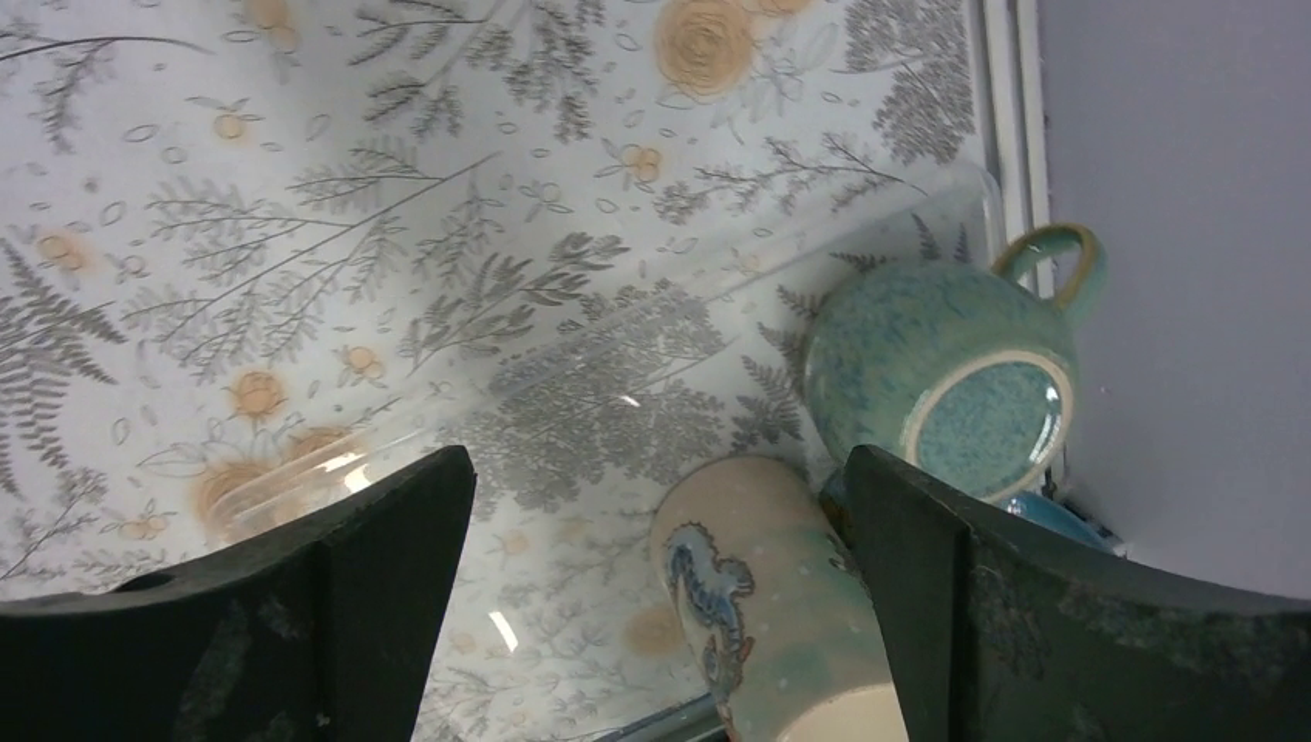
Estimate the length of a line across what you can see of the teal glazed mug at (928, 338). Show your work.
True size ≈ 10.2 cm
Edge pixels: (820, 313), (1076, 373)
Size in the image = √((1076 − 820)² + (373 − 313)²) = 263 px
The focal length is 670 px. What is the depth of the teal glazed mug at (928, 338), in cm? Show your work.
Depth = focal length × true size / size in the image = 670 × 10.2 / 263 = 26.0 cm
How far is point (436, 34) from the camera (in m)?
0.242
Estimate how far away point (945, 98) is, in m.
0.294
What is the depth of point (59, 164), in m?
0.232
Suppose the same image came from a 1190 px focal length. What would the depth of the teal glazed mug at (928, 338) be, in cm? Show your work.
Depth = focal length × true size / size in the image = 1190 × 10.2 / 263 = 46.2 cm
